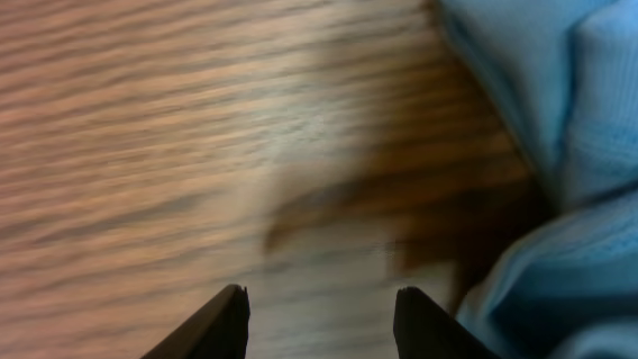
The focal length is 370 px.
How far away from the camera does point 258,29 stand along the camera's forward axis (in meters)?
0.10

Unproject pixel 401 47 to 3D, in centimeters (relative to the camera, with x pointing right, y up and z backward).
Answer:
(2.1, 3.3, -9.1)

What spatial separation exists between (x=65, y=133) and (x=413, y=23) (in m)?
0.10

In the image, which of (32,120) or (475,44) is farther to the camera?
(32,120)

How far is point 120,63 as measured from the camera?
10.2cm

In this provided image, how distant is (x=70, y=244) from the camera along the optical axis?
0.12 meters

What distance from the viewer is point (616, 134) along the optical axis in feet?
0.28

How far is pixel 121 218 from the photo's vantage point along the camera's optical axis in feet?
0.38

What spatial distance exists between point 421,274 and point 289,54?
0.07 m

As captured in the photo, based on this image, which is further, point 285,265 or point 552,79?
point 285,265

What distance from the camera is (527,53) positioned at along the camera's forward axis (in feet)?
0.28

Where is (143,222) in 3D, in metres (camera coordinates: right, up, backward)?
(-0.055, -0.013, -0.114)

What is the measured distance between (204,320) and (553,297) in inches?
3.48

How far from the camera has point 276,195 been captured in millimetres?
106

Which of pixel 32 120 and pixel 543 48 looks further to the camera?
pixel 32 120

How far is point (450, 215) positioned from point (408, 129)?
0.03 m

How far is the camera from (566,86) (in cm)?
8.7

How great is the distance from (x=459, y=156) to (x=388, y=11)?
0.137ft

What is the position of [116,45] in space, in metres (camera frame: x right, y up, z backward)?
(-0.056, 0.037, -0.100)

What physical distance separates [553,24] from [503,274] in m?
0.06

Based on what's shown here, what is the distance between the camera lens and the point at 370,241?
0.349 feet
